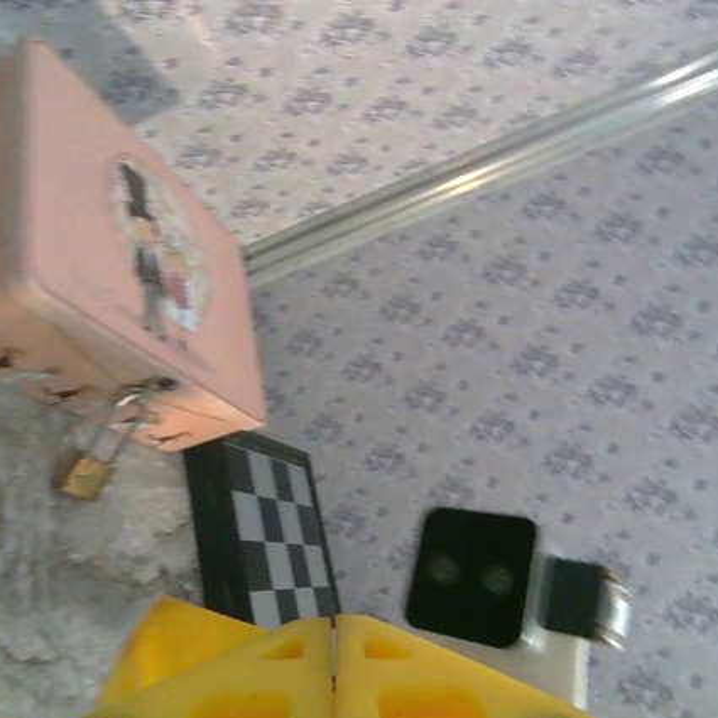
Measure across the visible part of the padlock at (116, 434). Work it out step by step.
Real size ≈ 8.2 cm
Edges: (74, 496), (150, 386)
Apparent size = √((150 - 74)² + (496 - 386)²) = 134 px
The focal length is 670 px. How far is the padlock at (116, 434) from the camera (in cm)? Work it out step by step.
Depth = focal length × real size / apparent size = 670 × 8.2 / 134 = 41.0 cm
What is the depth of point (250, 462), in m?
0.571
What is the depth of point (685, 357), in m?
0.672
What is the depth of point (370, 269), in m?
0.835
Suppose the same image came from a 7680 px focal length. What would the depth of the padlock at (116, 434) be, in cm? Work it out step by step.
Depth = focal length × real size / apparent size = 7680 × 8.2 / 134 = 470.0 cm
